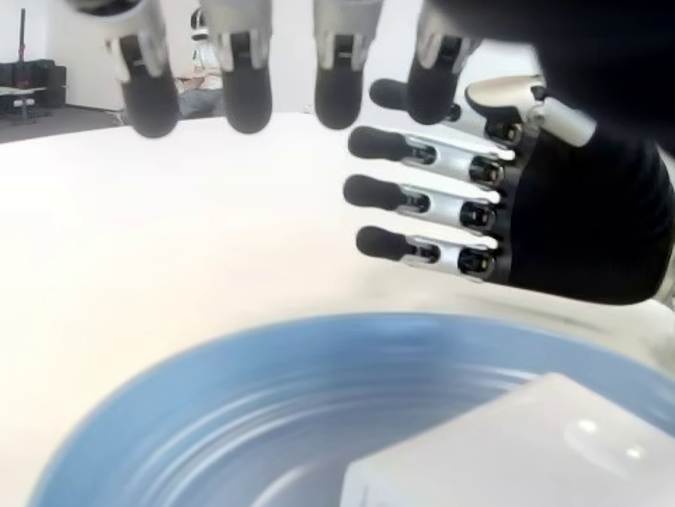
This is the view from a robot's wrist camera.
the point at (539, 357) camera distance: 17.0 cm
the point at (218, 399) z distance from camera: 13.6 cm
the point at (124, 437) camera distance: 11.2 cm
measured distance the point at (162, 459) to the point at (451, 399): 8.3 cm
